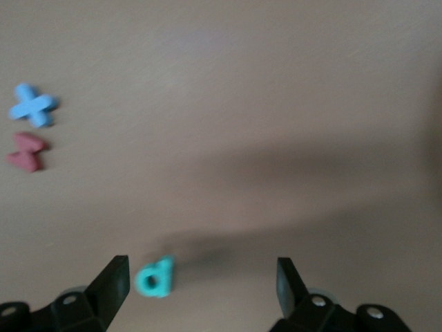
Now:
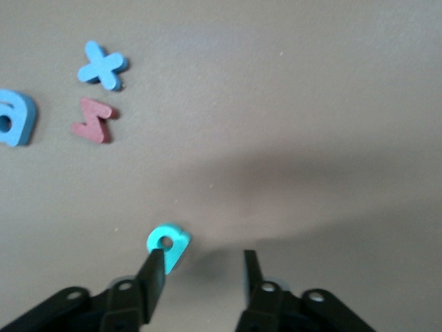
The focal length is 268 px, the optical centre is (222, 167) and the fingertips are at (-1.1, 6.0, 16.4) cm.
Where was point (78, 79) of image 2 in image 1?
[8, 117]
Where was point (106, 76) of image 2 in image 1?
[35, 115]
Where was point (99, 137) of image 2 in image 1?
[29, 167]
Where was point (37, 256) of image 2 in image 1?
out of view
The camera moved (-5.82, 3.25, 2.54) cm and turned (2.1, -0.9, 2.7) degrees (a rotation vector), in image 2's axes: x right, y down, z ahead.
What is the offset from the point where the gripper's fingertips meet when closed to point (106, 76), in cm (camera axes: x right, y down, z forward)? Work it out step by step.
In image 1: (35, 115)
Lens distortion: small
Corrected for the turn = (35, 115) rotated by (-2.1, 0.9, -2.7) degrees = (40, 134)
Disparity in x = 40 − 106 = -66 px
Pixels from centre = 40 − 222 = -182 px
Depth = (focal length × move right − pixels from centre × move ahead) ÷ disparity = (268 × (-5.82) − (-182) × 2.54) ÷ (-66) = (-1559.76 − (-462.28)) ÷ (-66) = -1097.48 ÷ (-66) = 16.6 cm
Right of the camera = (x − centre x) × depth ÷ focal length = (106 − 222) × 16.6 ÷ 268 = -7.2 cm
Down from the camera = (y − centre y) × depth ÷ focal length = (76 − 167) × 16.6 ÷ 268 = -5.6 cm
From the fingertips = (right, down, depth) − fingertips = (-7.2, -5.6, 16.6) − (-1.1, 6.0, 16.4) = (-6.1, -11.6, 0.2) cm
Is that point where the fingertips would close? no
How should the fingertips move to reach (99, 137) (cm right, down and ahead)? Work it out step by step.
In image 1: (29, 167)
Lens distortion: small
Corrected for the turn = (29, 167) rotated by (-2.1, 0.9, -2.7) degrees = (36, 186)
Disparity in x = 36 − 99 = -63 px
Pixels from centre = 36 − 222 = -186 px
Depth = (focal length × move right − pixels from centre × move ahead) ÷ disparity = (268 × (-5.82) − (-186) × 2.54) ÷ (-63) = (-1559.76 − (-472.44)) ÷ (-63) = -1087.32 ÷ (-63) = 17.3 cm
Right of the camera = (x − centre x) × depth ÷ focal length = (99 − 222) × 17.3 ÷ 268 = -7.9 cm
Down from the camera = (y − centre y) × depth ÷ focal length = (137 − 167) × 17.3 ÷ 268 = -1.9 cm
From the fingertips = (right, down, depth) − fingertips = (-7.9, -1.9, 17.3) − (-1.1, 6.0, 16.4) = (-6.8, -7.9, 0.9) cm
Is that point where the fingertips would close? no
